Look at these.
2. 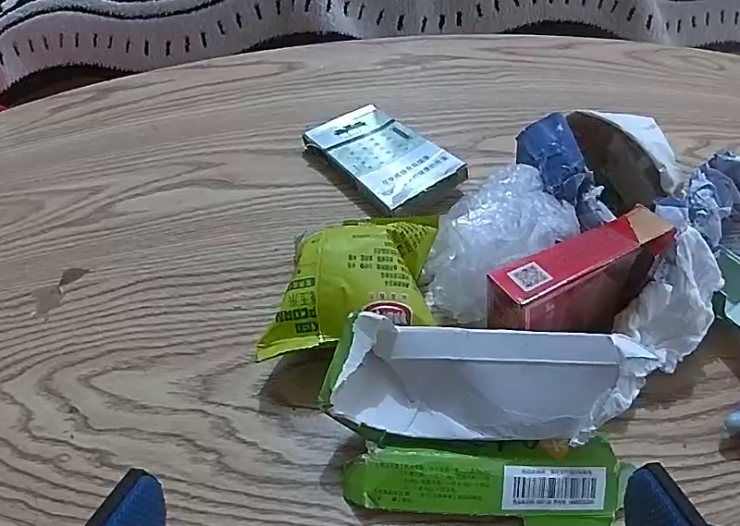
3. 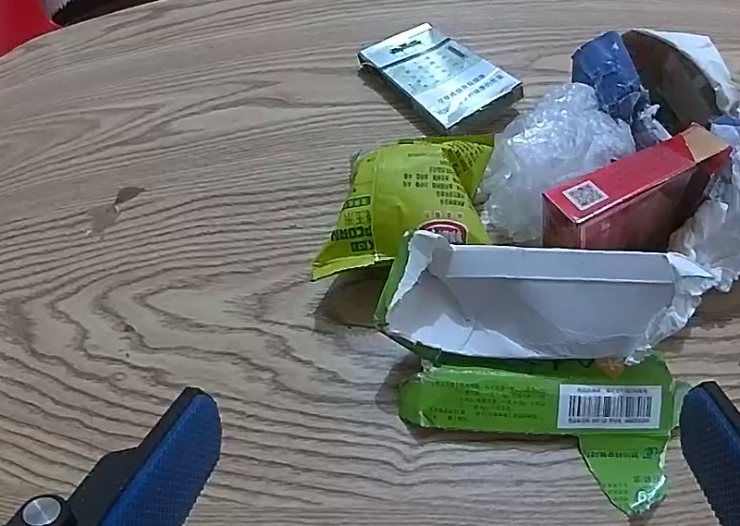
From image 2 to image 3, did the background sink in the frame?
No.
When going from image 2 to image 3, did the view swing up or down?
Down.
